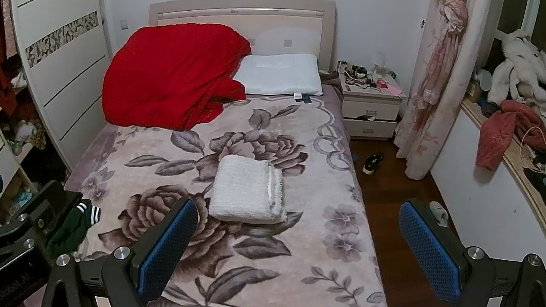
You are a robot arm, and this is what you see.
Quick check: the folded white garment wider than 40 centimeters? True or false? false
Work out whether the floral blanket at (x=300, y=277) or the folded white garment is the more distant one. the folded white garment
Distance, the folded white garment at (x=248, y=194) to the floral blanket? 31.3 centimeters
